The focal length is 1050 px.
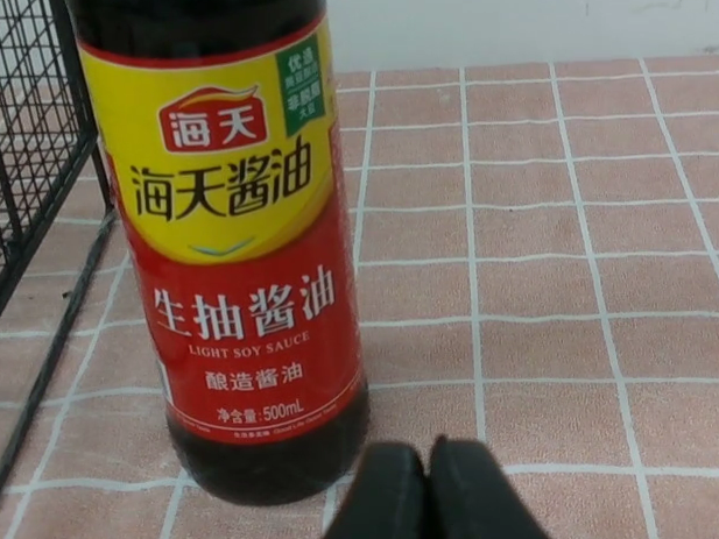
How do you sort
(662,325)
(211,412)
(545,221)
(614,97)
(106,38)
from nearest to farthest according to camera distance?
(106,38), (211,412), (662,325), (545,221), (614,97)

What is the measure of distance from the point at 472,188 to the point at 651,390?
15.3 centimetres

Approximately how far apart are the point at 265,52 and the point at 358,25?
370 mm

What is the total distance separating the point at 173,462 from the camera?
1.131 feet

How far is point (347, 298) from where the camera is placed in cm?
29.9

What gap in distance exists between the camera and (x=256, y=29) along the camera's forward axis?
227mm

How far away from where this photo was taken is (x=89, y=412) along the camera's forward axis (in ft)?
1.209

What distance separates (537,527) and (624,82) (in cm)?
50.0

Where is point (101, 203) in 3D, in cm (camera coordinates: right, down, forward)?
(-11.7, -3.0, 48.5)

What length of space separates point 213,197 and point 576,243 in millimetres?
227

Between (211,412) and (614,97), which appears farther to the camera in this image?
(614,97)

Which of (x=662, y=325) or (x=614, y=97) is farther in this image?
(x=614, y=97)

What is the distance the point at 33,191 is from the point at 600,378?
24.9cm

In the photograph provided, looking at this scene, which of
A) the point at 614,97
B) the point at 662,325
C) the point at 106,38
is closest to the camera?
the point at 106,38

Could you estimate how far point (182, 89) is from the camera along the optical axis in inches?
9.07

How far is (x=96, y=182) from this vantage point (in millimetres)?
500

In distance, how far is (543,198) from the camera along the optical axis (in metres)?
0.471

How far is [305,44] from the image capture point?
23.8 cm

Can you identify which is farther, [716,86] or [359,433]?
[716,86]

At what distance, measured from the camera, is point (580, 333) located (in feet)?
1.274

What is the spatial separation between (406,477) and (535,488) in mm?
235

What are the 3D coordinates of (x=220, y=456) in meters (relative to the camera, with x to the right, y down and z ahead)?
(-0.040, 0.054, 0.305)

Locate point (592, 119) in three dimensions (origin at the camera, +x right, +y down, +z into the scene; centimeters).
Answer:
(11.8, -7.6, 52.9)
